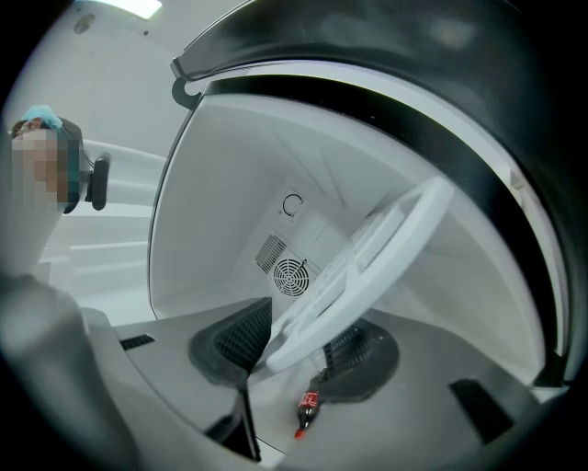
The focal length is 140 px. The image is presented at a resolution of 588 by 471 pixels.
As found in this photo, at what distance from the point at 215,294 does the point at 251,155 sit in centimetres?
32.4

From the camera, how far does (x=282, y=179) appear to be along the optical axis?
0.896 feet

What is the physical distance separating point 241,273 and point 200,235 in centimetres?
17.2

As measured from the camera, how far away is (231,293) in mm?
333

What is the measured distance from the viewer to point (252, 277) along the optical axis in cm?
33.6

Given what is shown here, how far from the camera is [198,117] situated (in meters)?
0.110

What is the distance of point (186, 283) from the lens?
0.238m

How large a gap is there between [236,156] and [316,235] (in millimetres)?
196

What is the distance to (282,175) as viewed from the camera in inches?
10.40

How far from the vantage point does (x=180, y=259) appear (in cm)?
20.3

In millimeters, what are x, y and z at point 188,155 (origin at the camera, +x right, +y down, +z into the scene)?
(-126, -93, 129)

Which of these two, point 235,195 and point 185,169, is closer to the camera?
point 185,169

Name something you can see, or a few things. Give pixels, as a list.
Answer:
- shelf [386, 244]
- red label [310, 398]

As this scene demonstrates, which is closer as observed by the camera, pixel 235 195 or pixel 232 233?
pixel 235 195

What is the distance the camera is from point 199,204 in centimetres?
17.9

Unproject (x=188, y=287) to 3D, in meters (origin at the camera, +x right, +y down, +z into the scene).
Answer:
(-0.231, 0.120, 0.249)

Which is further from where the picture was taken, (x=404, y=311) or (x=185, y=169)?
(x=404, y=311)
